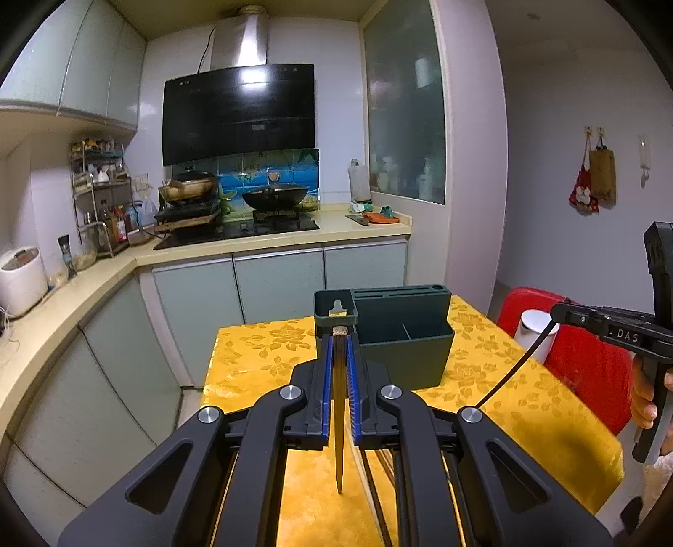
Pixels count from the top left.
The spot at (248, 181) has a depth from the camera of 53.4 in.
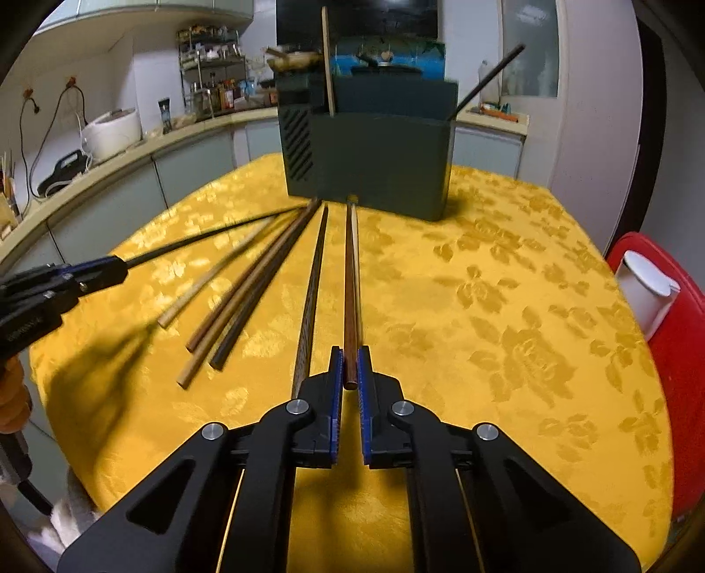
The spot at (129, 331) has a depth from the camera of 6.8 in.
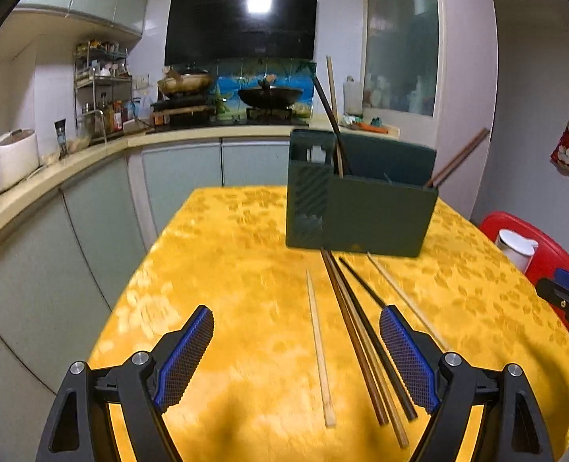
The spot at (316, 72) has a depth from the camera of 49.9 in.
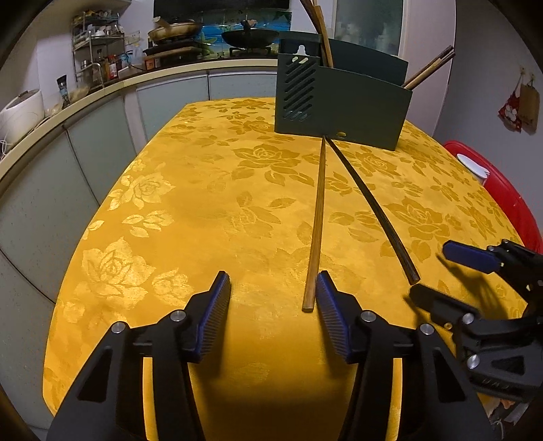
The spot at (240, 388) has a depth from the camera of 3.4 in.
